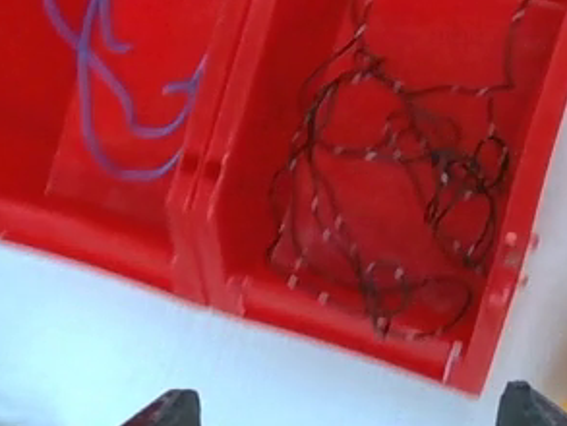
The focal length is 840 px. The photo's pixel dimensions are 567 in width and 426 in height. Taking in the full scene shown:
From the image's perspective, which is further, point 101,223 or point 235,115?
point 101,223

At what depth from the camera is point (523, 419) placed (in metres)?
0.121

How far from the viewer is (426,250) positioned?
36.1cm

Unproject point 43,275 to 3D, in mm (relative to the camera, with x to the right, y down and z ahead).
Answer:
(-117, 31, 415)

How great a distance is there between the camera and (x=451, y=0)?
370mm

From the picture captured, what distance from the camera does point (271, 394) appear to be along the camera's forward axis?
378 millimetres

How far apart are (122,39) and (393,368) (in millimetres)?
203

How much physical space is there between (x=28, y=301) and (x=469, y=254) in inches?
8.47

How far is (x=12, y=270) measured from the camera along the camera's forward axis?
1.380ft

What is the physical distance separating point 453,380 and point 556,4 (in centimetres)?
16.4

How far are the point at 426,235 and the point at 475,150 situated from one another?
0.042m

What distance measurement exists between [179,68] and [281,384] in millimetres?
154

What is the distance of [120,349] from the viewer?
400 millimetres

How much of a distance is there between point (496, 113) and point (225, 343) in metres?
0.160

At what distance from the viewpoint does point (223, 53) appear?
316 millimetres

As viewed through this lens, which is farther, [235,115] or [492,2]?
[492,2]

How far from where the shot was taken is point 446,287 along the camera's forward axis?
35.7 cm

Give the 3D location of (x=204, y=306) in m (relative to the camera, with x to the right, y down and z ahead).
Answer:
(-0.034, 0.040, 0.357)

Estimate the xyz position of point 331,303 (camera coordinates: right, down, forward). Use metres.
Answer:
(0.019, 0.035, 0.328)

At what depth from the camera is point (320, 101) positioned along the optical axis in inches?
14.89
